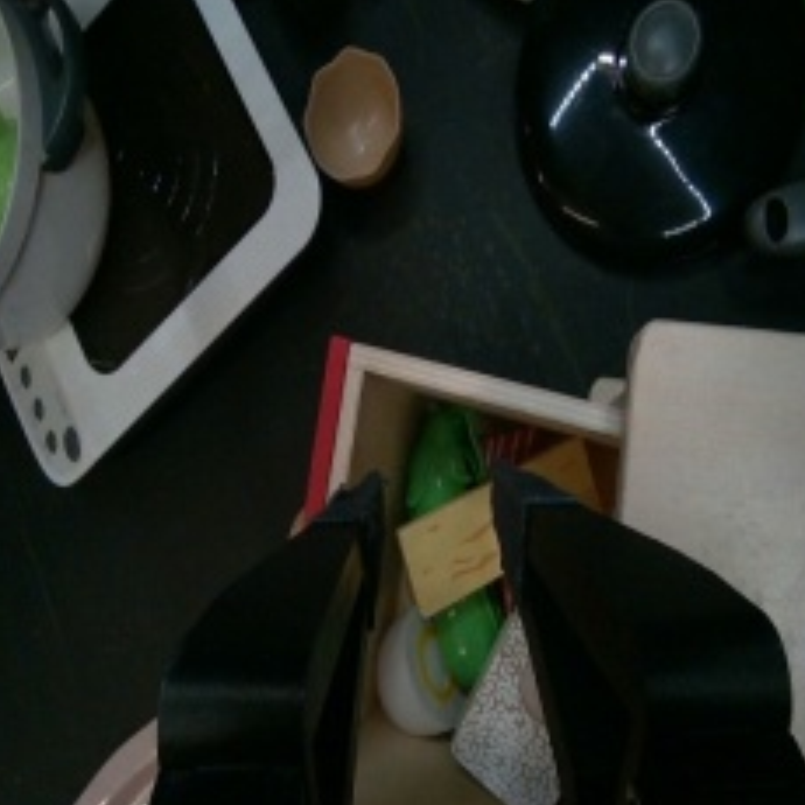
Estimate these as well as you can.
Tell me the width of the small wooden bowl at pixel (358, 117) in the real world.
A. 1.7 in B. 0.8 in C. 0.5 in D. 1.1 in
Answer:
A.
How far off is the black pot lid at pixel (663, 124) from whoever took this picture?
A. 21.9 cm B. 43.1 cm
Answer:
A.
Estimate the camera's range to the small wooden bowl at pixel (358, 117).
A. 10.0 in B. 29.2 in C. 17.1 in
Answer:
A.
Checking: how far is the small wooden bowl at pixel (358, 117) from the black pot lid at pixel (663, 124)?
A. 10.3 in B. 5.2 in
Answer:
B.
